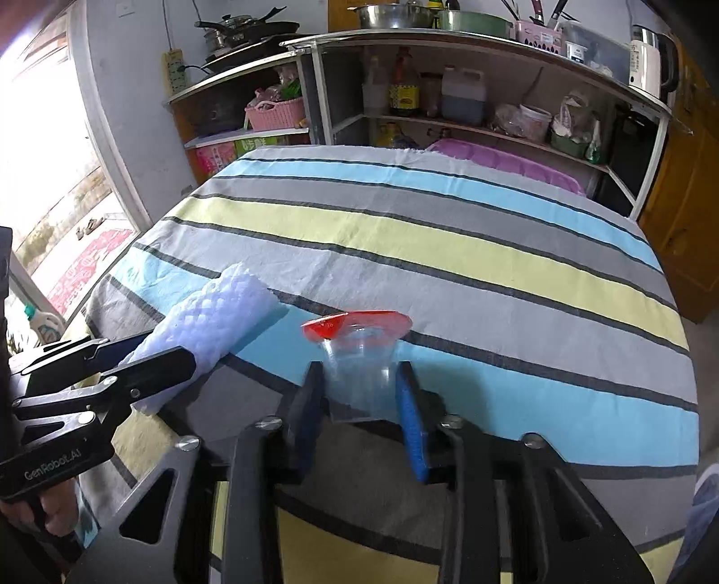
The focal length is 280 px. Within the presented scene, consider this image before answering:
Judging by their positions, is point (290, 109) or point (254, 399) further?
point (290, 109)

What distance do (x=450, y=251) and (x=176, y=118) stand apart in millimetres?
1297

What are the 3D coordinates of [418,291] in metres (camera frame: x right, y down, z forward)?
(0.037, -0.007, 0.166)

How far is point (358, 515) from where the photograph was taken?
0.092 m

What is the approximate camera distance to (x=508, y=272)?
16.9cm

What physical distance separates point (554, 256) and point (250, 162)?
383mm

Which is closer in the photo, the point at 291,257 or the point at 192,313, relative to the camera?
the point at 192,313

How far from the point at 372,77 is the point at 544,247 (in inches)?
37.23

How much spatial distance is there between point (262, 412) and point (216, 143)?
1208 millimetres

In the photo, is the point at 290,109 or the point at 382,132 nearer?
the point at 290,109

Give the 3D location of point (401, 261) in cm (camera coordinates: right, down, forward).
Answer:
(2.9, -2.7, 18.3)

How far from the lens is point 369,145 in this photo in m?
1.067

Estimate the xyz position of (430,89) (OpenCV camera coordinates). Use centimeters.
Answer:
(26.2, -76.3, 74.9)

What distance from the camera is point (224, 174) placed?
0.327m

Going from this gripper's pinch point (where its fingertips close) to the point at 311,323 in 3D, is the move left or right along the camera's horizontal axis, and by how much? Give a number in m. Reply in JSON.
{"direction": "left", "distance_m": 0.020}

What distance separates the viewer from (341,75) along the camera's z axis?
697 millimetres

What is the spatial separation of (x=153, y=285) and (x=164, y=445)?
142 millimetres

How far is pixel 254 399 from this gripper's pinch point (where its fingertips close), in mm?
56

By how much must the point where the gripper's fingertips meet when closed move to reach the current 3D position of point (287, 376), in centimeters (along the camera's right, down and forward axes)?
(-3.7, 0.2, 0.8)

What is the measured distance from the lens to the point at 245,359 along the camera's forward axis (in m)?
0.145

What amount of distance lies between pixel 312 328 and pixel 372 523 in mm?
89

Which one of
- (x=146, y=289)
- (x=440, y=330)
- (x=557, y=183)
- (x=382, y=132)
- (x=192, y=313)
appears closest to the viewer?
(x=192, y=313)

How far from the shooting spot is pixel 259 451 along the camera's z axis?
0.209 feet

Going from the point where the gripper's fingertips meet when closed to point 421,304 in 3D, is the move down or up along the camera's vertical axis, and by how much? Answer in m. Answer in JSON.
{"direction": "up", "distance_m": 0.035}

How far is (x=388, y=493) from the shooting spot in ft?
0.319

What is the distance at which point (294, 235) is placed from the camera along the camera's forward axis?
0.212m

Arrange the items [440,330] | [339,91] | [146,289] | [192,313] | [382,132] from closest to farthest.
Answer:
[192,313], [440,330], [146,289], [339,91], [382,132]
